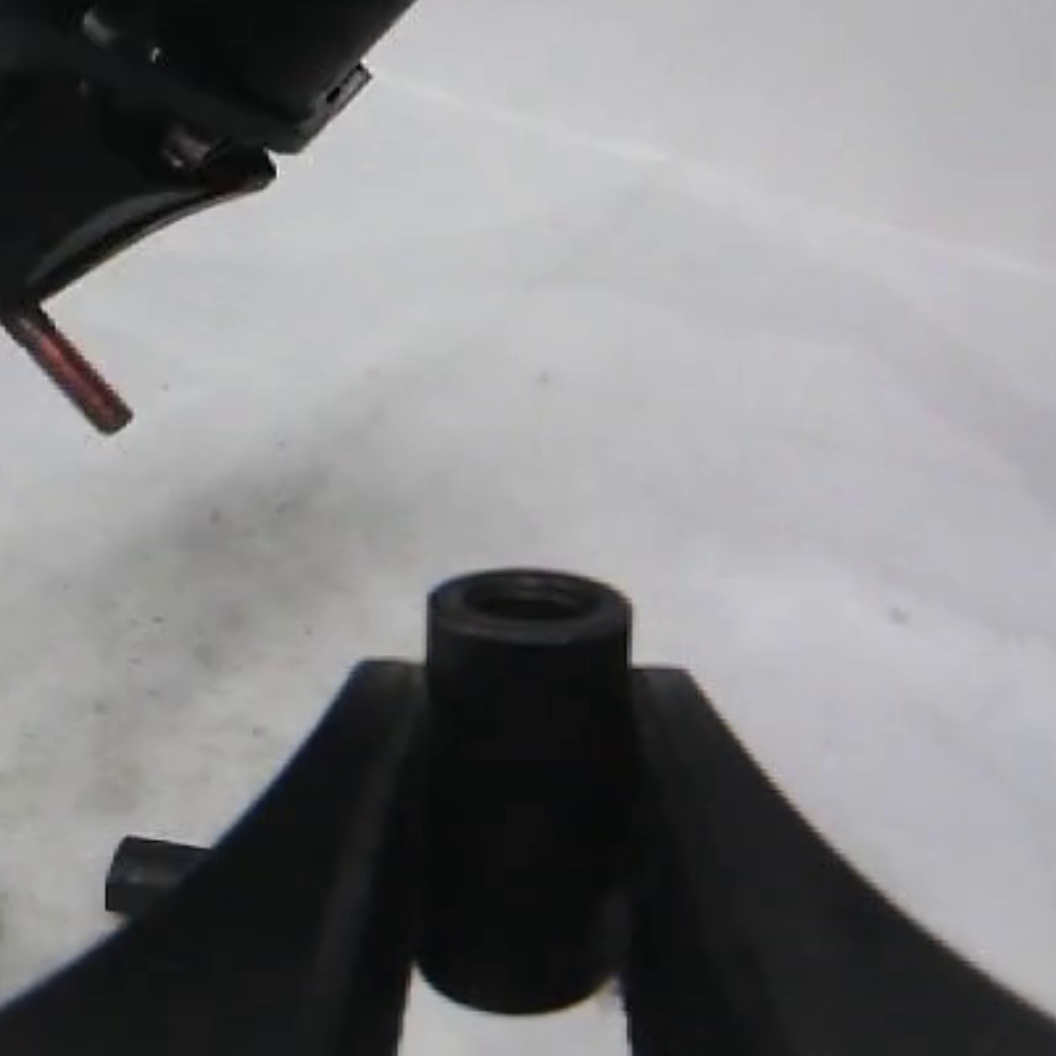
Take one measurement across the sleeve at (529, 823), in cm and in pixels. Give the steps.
True span ≈ 3.6 cm
Edge pixels: (527, 1012), (533, 570)
Apparent span = sqrt((533 - 527)^2 + (1012 - 570)^2) = 442 px
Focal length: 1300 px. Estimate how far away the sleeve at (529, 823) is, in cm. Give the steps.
Distance = focal length * true span / apparent span = 1300 * 3.6 / 442 = 10.6 cm
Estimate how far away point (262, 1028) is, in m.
0.063
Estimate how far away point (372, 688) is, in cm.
10.8
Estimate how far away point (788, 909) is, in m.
0.077
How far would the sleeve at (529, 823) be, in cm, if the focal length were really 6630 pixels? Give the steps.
Distance = focal length * true span / apparent span = 6630 * 3.6 / 442 = 54.0 cm
